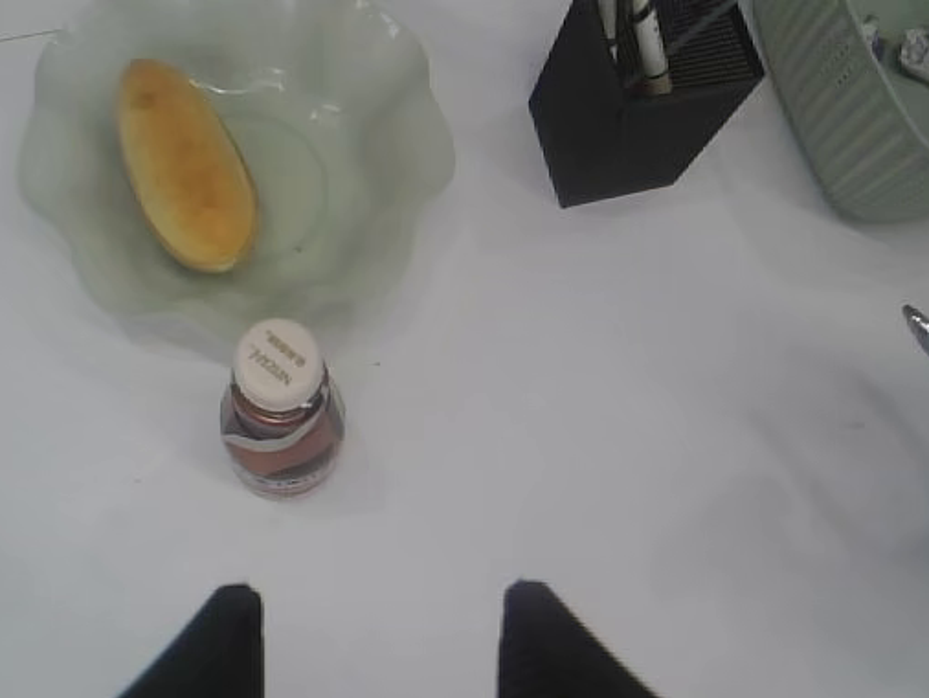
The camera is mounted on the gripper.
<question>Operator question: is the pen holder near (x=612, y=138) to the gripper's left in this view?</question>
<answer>No</answer>
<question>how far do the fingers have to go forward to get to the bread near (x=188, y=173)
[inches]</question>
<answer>13.9in</answer>
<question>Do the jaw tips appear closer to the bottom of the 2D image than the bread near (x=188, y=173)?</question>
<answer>Yes</answer>
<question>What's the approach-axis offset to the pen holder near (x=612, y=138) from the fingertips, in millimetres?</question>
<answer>374mm</answer>
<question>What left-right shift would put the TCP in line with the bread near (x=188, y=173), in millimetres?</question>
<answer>Left: 92mm</answer>
